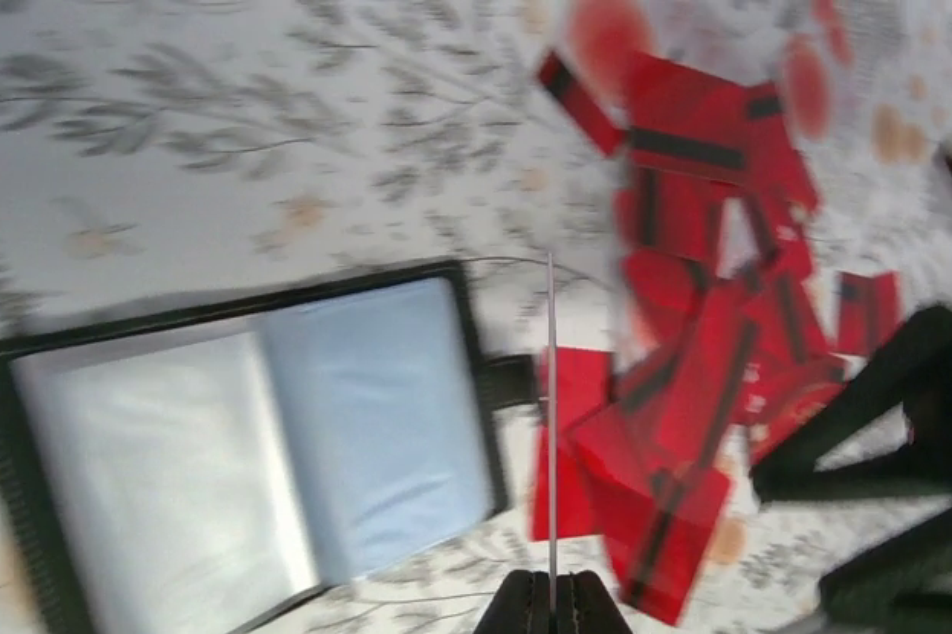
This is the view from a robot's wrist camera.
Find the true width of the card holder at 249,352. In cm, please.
roughly 10.1 centimetres
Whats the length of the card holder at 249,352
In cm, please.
I'd put the card holder at 249,352 at 17.8 centimetres.
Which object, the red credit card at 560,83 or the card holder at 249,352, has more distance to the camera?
It's the red credit card.
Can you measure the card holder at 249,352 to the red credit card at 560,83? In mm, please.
That's roughly 172 millimetres.
